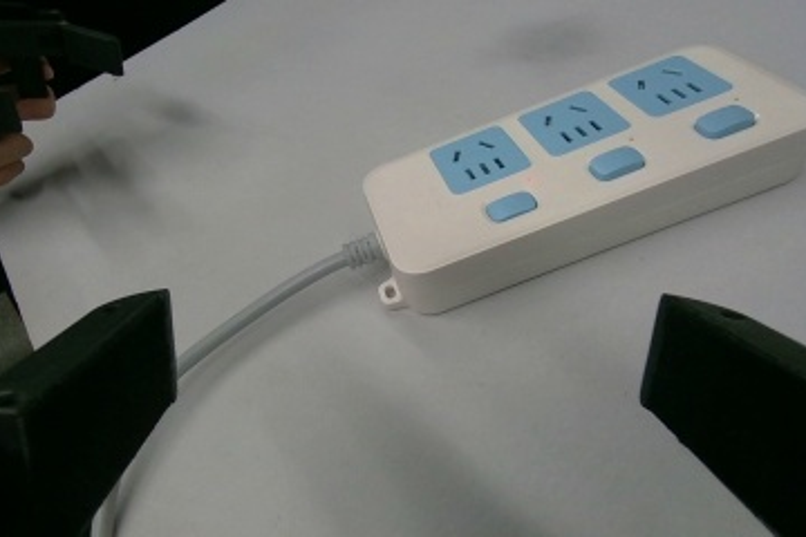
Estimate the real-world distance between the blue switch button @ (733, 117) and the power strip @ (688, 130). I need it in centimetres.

1.4 centimetres.

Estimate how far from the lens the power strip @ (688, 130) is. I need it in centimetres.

18.3 centimetres.

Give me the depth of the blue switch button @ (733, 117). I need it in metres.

0.178 metres.

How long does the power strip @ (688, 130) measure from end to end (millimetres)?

166 millimetres.

